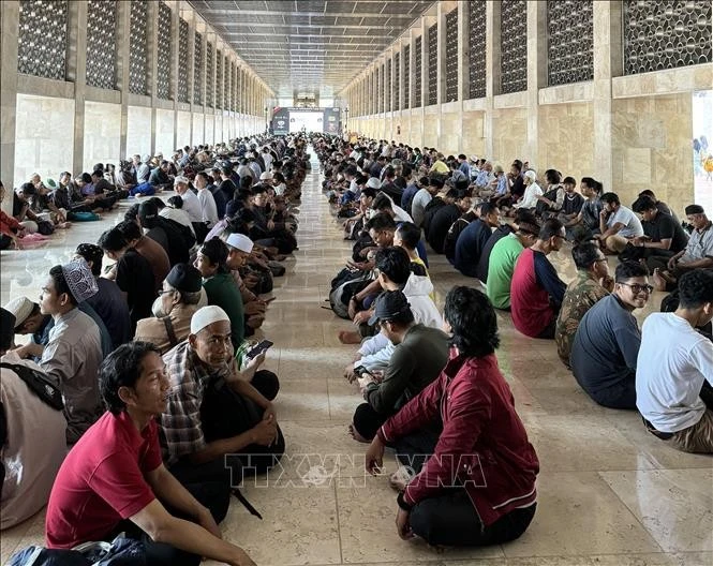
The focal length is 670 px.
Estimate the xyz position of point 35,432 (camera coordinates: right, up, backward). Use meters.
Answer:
(-1.47, -0.69, -3.08)

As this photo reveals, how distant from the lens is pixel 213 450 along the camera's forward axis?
10.4 feet

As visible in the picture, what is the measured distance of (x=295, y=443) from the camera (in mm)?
4031

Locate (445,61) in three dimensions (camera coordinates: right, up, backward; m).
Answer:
(3.16, 7.86, -23.81)

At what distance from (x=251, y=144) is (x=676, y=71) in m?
24.3

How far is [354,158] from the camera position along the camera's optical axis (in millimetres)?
22250

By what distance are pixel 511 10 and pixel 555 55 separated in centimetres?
347

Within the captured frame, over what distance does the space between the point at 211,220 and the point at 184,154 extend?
13792 millimetres

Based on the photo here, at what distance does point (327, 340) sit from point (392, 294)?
8.77 feet

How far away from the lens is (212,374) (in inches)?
129

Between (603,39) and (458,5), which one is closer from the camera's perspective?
(603,39)

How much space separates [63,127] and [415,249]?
12.3 m

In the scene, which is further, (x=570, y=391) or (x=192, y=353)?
(x=570, y=391)

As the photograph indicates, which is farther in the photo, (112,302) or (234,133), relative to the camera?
(234,133)

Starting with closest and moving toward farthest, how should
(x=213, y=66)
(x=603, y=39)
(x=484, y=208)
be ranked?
(x=484, y=208)
(x=603, y=39)
(x=213, y=66)

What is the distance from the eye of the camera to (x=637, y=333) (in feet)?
13.9

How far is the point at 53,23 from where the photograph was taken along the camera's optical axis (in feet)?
47.0

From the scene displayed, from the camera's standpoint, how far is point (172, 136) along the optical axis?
25344 millimetres

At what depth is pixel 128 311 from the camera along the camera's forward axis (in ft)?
15.4

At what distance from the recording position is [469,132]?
848 inches

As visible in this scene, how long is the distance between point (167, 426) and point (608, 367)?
288 cm

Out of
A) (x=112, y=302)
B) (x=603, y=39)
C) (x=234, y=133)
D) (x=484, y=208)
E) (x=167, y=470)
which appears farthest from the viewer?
(x=234, y=133)

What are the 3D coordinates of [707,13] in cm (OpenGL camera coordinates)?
(480, 369, -918)
